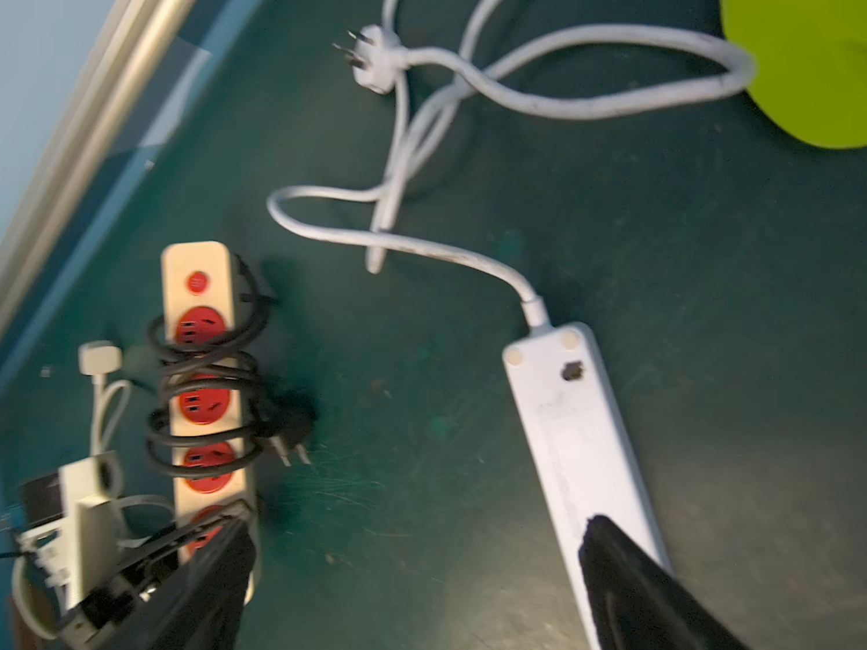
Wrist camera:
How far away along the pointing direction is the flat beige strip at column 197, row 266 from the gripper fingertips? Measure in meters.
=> 0.201
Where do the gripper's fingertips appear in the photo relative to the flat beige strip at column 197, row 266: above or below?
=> below
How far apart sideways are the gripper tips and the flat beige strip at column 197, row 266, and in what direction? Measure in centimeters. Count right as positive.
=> -15.1
